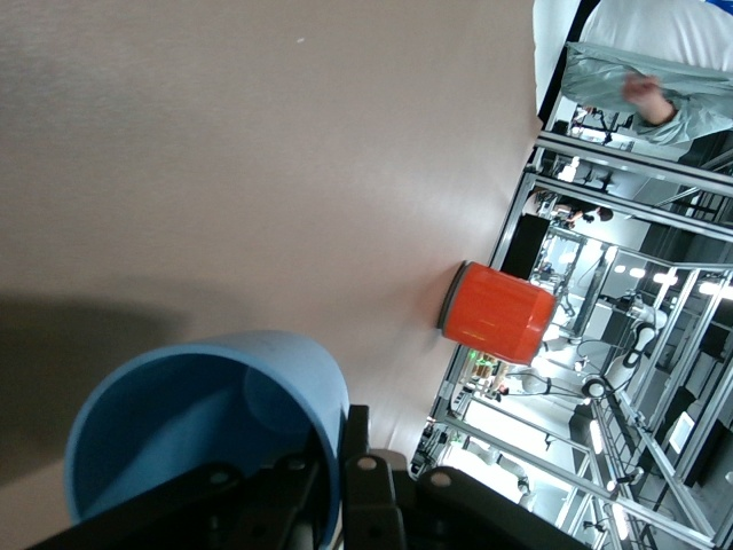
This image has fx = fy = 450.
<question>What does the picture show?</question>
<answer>A black gripper is at a blue cup on a tan tabletop, with an orange-red cup further off and a lab with metal frames and robot arms in the background, all seen sideways.</answer>
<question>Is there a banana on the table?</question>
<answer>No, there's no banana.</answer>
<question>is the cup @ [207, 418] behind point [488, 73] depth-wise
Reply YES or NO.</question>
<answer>NO</answer>
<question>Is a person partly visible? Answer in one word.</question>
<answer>Yes</answer>
